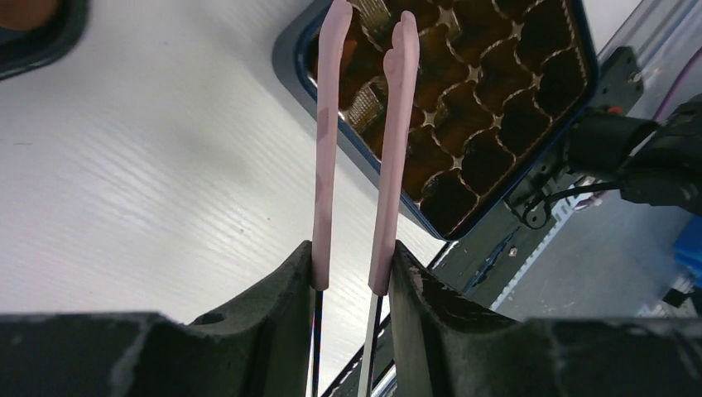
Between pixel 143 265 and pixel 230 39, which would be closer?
pixel 230 39

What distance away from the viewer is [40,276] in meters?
0.212

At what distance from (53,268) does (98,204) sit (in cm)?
4.8

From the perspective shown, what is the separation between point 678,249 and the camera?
1.855 feet

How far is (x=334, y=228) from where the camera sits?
28.9cm

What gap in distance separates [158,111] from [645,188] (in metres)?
0.357

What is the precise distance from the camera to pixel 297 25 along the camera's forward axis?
203 millimetres

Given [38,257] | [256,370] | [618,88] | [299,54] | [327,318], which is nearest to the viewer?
[256,370]

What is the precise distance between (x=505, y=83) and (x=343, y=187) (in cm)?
14.7

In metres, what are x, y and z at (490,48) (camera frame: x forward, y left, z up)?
(0.245, -0.092, 0.104)

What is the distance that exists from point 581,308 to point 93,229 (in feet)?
1.909

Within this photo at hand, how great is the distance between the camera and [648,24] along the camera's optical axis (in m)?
0.365

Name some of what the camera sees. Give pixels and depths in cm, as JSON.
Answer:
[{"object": "box", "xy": [496, 116], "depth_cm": 25.5}]

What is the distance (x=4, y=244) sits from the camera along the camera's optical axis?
19.9 cm

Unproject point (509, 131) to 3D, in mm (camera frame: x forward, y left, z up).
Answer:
(288, -123, 55)

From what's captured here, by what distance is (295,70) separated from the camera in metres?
0.182

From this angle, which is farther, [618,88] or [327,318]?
[618,88]

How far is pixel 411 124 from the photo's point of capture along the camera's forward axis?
25.2cm
